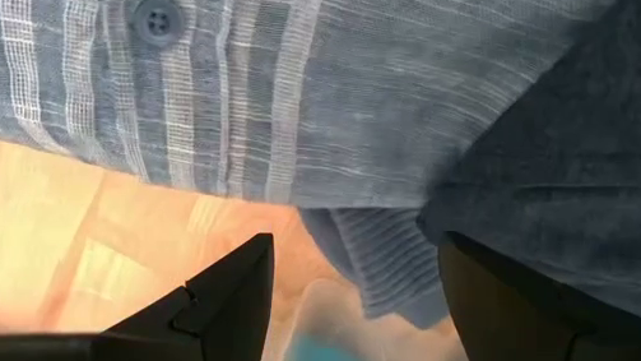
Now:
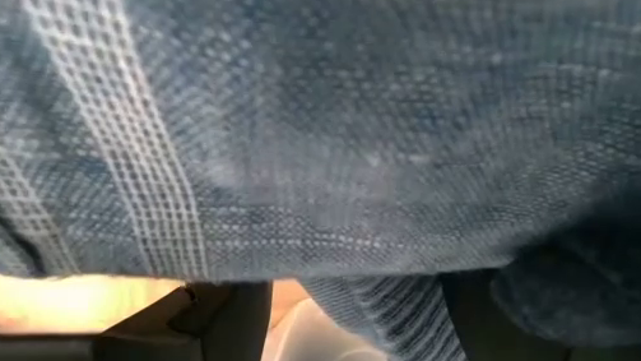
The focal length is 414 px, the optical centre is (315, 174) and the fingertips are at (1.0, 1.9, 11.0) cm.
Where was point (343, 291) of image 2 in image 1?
[335, 232]
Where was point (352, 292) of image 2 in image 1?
[340, 232]
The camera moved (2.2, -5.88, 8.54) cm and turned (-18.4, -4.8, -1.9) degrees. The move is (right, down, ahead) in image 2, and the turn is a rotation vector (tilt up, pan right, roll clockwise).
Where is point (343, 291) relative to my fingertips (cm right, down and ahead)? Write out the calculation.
In image 1: (335, 232)
Lens distortion: small
Without the rotation = (335, 232) rotated by (18.4, 4.8, 1.9) degrees = (371, 99)
Parallax in y = 99 - 291 = -192 px
Pixels from centre = 99 - 174 = -75 px
Depth = (focal length × move down - pixels from centre × move ahead) / parallax = (414 × (-5.88) - (-75) × 8.54) / (-192) = (-2434.32 - (-640.5)) / (-192) = -1793.82 / (-192) = 9.3 cm
Right of the camera = (x - centre x) × depth / focal length = (343 - 315) × 9.3 / 414 = 0.6 cm
Down from the camera = (y - centre y) × depth / focal length = (291 - 174) × 9.3 / 414 = 2.6 cm
Offset = (right, down, depth) - fingertips = (0.6, 2.6, 9.3) - (1.0, 1.9, 11.0) = (-0.4, 0.7, -1.7) cm
Between the fingers? yes
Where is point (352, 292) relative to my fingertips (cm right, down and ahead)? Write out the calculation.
In image 1: (340, 232)
Lens distortion: small
Without the rotation = (340, 232) rotated by (18.4, 4.8, 1.9) degrees = (376, 99)
Parallax in y = 99 - 292 = -193 px
Pixels from centre = 99 - 174 = -75 px
Depth = (focal length × move down - pixels from centre × move ahead) / parallax = (414 × (-5.88) - (-75) × 8.54) / (-193) = (-2434.32 - (-640.5)) / (-193) = -1793.82 / (-193) = 9.3 cm
Right of the camera = (x - centre x) × depth / focal length = (352 - 315) × 9.3 / 414 = 0.8 cm
Down from the camera = (y - centre y) × depth / focal length = (292 - 174) × 9.3 / 414 = 2.7 cm
Offset = (right, down, depth) - fingertips = (0.8, 2.7, 9.3) - (1.0, 1.9, 11.0) = (-0.2, 0.8, -1.7) cm
Between the fingers? yes
